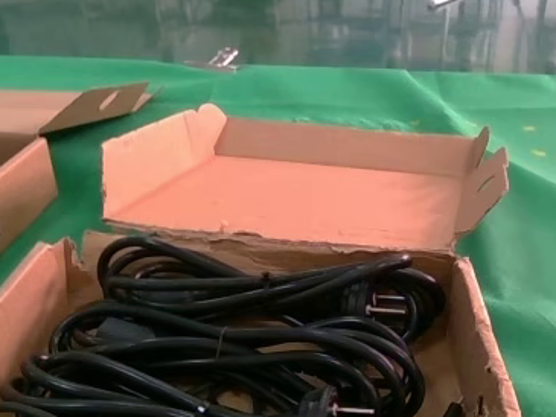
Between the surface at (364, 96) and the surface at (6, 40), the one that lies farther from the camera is the surface at (6, 40).
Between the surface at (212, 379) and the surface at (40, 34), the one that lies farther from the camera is the surface at (40, 34).
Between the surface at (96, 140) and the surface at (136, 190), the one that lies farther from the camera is the surface at (96, 140).
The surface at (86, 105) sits 536 mm from the camera.
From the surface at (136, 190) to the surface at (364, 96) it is 317 mm.
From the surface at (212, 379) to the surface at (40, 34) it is 4007 mm.
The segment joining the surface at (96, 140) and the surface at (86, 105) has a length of 66 mm.
